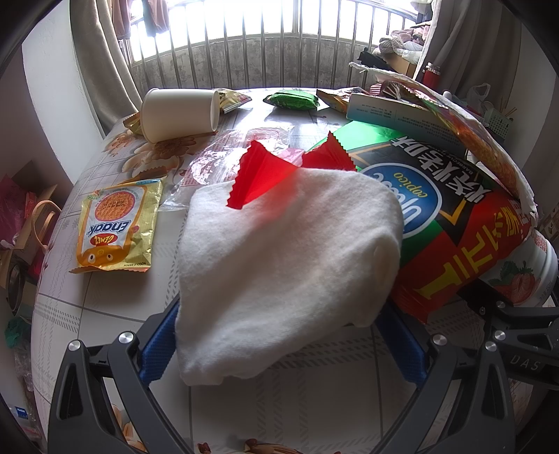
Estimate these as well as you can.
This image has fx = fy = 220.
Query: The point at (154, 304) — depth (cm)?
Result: Around 11.8 centimetres
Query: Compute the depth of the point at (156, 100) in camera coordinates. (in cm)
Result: Around 18.3 centimetres
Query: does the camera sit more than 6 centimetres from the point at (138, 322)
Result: Yes
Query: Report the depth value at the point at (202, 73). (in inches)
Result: Around 55.9 inches
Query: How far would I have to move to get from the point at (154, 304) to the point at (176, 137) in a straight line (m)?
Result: Around 0.213 metres
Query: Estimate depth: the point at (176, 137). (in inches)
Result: Around 9.2 inches
